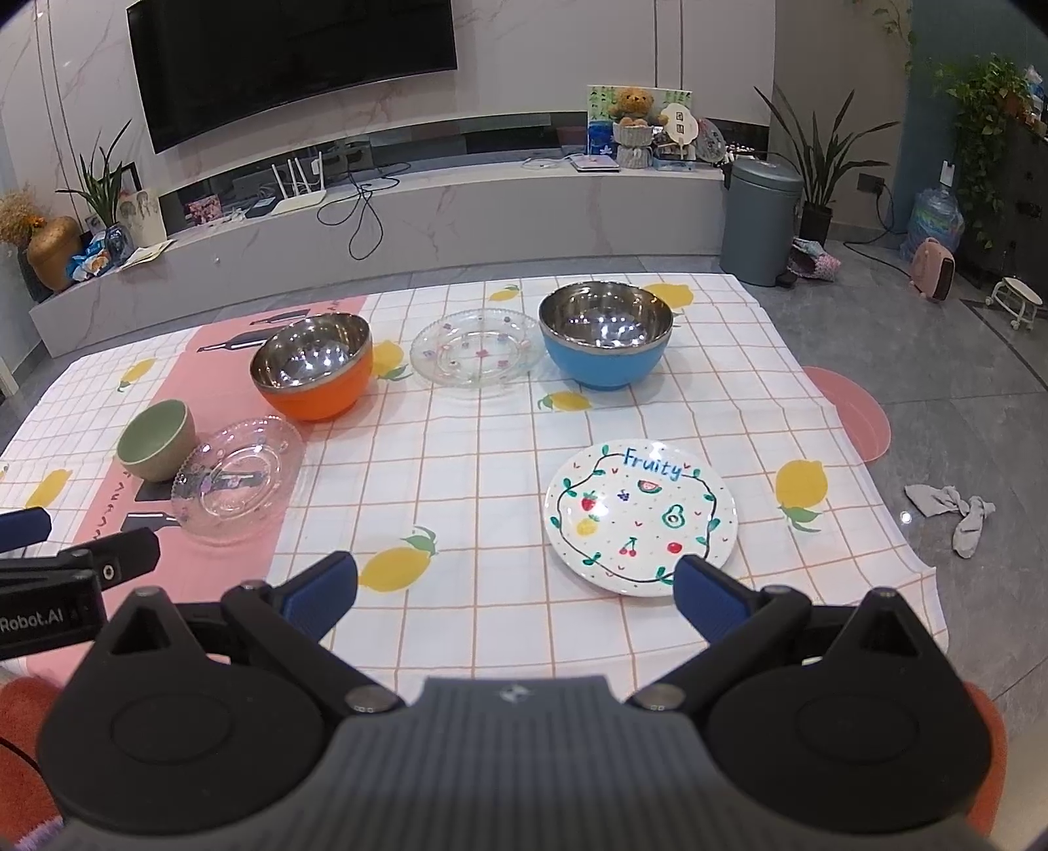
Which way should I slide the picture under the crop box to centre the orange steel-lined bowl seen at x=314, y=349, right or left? Right
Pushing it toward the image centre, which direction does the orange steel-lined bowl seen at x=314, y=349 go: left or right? Right
